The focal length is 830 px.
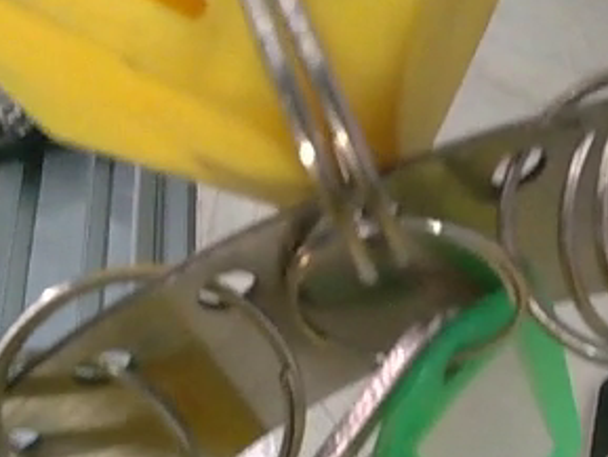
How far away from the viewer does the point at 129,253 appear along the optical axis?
11.76 inches

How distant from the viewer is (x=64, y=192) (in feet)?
1.059

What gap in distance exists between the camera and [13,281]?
306 millimetres

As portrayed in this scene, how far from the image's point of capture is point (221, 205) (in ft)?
0.977

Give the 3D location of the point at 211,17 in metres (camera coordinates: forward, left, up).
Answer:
(0.054, 0.006, 0.013)

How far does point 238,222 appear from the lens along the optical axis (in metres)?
0.292

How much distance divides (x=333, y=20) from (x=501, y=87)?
0.815 feet

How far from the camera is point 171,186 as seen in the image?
12.20 inches

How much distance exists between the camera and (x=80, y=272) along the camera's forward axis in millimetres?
299

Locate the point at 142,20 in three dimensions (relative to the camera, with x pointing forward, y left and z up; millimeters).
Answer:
(54, 10, 13)

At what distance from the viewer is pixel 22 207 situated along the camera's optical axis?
0.325 m

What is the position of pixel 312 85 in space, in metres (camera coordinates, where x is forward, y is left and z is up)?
(0.053, -0.001, 0.009)

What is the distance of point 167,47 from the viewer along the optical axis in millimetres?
54
